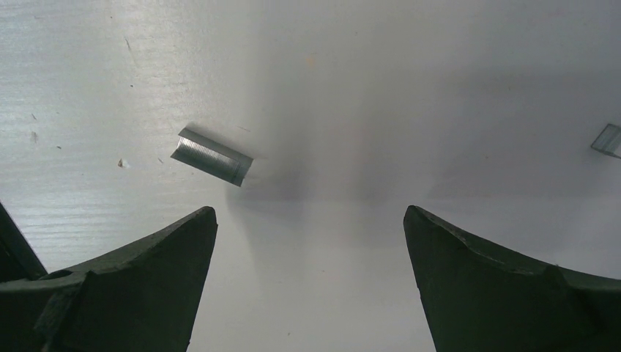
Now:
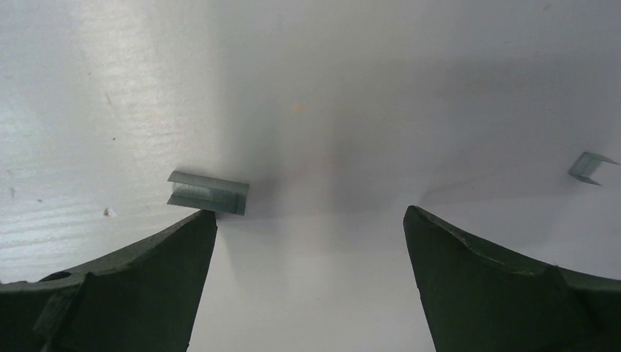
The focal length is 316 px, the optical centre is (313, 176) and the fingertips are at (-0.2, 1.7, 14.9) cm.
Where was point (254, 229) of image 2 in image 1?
[265, 211]
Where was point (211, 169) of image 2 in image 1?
[223, 125]
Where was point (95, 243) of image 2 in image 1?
[109, 195]
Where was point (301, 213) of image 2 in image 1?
[312, 196]
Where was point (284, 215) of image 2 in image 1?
[294, 198]
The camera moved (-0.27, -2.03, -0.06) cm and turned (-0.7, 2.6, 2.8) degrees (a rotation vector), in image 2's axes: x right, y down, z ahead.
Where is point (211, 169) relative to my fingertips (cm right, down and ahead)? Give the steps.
In image 1: (223, 125)
Lens distortion: small
Without the rotation = (223, 125) rotated by (0.7, -2.6, -2.8) degrees = (205, 125)
Shift in y = 125 − 169 = -44 px
Pixels from centre = 125 − 176 = -51 px
Depth = (focal length × move down − pixels from centre × move ahead) / shift = (316 × (-2.03) − (-51) × (-0.06)) / (-44) = (-641.48 − 3.06) / (-44) = -644.54 / (-44) = 14.6 cm
Right of the camera = (x − centre x) × depth / focal length = (211 − 313) × 14.6 / 316 = -4.7 cm
Down from the camera = (y − centre y) × depth / focal length = (169 − 176) × 14.6 / 316 = -0.3 cm
Offset = (right, down, depth) − fingertips = (-4.7, -0.3, 14.6) − (-0.2, 1.7, 14.9) = (-4.5, -2.0, -0.3) cm
Between the fingers? maybe
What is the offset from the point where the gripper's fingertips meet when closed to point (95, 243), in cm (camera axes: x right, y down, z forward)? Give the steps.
In image 1: (109, 195)
Lens distortion: small
Without the rotation = (109, 195) rotated by (0.7, -2.6, -2.8) degrees = (89, 202)
Shift in y = 202 − 243 = -41 px
Pixels from centre = 202 − 176 = 26 px
Depth = (focal length × move down − pixels from centre × move ahead) / shift = (316 × (-2.03) − 26 × (-0.06)) / (-41) = (-641.48 − (-1.56)) / (-41) = -639.92 / (-41) = 15.6 cm
Right of the camera = (x − centre x) × depth / focal length = (95 − 313) × 15.6 / 316 = -10.8 cm
Down from the camera = (y − centre y) × depth / focal length = (243 − 176) × 15.6 / 316 = 3.3 cm
Offset = (right, down, depth) − fingertips = (-10.8, 3.3, 15.6) − (-0.2, 1.7, 14.9) = (-10.6, 1.6, 0.7) cm
Between the fingers? no
